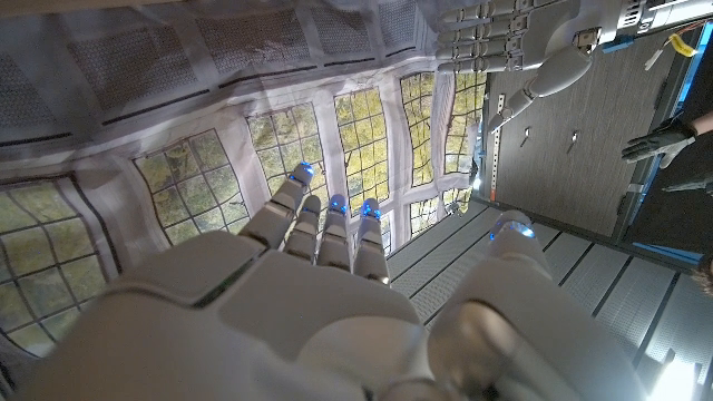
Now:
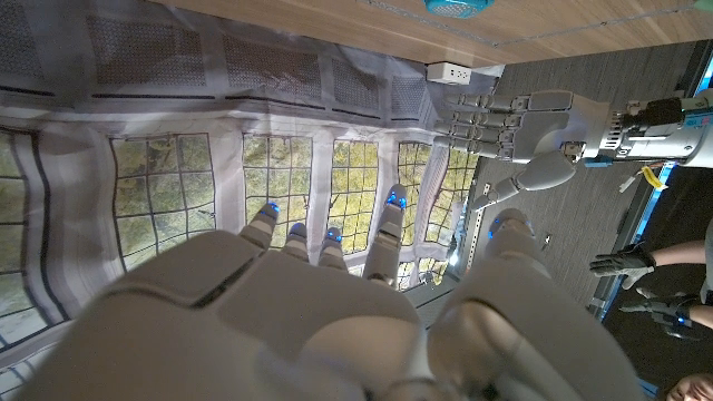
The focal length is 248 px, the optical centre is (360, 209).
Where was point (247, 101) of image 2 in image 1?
[240, 84]
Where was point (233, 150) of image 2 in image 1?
[242, 138]
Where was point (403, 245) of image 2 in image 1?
[424, 183]
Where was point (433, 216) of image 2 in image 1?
[449, 146]
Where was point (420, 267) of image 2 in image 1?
[445, 200]
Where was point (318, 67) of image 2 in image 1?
[298, 22]
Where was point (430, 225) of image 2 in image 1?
[447, 156]
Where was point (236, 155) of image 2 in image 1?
[246, 141]
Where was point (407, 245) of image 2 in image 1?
[428, 183]
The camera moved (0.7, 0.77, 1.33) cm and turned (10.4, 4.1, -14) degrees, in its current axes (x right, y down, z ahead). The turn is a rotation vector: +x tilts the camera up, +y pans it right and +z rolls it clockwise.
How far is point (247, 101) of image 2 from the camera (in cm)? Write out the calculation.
Same point in image 1: (240, 84)
Lens distortion: small, but non-square pixels can throw off triangulation
Depth ≈ 52.6 cm
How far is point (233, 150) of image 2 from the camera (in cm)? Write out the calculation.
Same point in image 1: (242, 138)
Lens distortion: small
Corrected for the turn = (242, 138) rotated by (-10.4, -4.1, 14) degrees = (241, 155)
Shift in x = 241 − 233 = 8 px, too small to triangulate
Depth ≈ 52.1 cm
